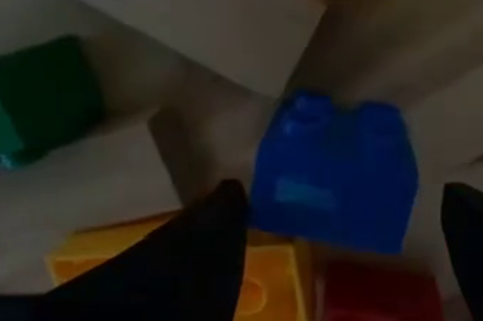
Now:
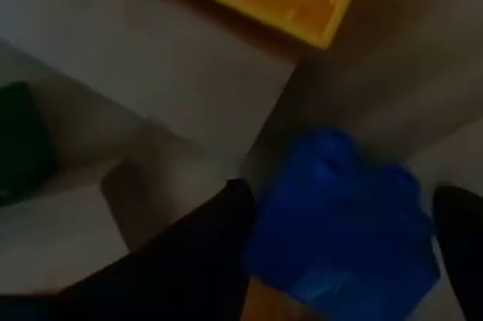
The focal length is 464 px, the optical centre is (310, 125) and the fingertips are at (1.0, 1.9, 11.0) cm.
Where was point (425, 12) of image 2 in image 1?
out of view
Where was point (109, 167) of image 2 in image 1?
[152, 112]
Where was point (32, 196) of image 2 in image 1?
[83, 136]
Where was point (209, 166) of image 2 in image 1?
[245, 108]
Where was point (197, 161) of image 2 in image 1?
[232, 106]
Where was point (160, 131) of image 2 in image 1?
[198, 79]
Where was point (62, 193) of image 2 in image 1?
[112, 133]
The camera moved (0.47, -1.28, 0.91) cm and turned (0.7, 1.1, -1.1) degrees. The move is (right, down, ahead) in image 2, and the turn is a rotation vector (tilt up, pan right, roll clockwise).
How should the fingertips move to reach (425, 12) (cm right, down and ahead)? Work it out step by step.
Same point in image 1: out of view, so can't triangulate
Depth by eye ≈ 9.5 cm
Right of the camera = (x - centre x) × depth / focal length = (425 - 310) × 9.5 / 464 = 2.4 cm
Down from the camera = (y - centre y) × depth / focal length = (12 - 125) × 9.5 / 464 = -2.3 cm
From the fingertips = (right, down, depth) - fingertips = (2.4, -2.3, 9.5) - (1.0, 1.9, 11.0) = (1.4, -4.2, -1.5) cm
Is that point where the fingertips would close? no
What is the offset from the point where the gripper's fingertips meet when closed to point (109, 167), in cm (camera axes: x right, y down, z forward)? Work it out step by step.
Same point in image 1: (152, 112)
Lens distortion: small
Without the rotation = (152, 112) rotated by (-0.7, -1.1, 1.1) degrees = (142, 114)
Disparity in y = 114 - 167 = -53 px
Pixels from centre = 114 - 125 = -11 px
Depth = (focal length × move down - pixels from centre × move ahead) / disparity = (464 × (-1.28) - (-11) × 0.91) / (-53) = (-593.92 - (-10.01)) / (-53) = -583.91 / (-53) = 11.0 cm
Right of the camera = (x - centre x) × depth / focal length = (109 - 310) × 11.0 / 464 = -4.8 cm
Down from the camera = (y - centre y) × depth / focal length = (167 - 125) × 11.0 / 464 = 1.0 cm
From the fingertips = (right, down, depth) - fingertips = (-4.8, 1.0, 11.0) - (1.0, 1.9, 11.0) = (-5.8, -0.9, 0.0) cm
Is that point where the fingertips would close? no
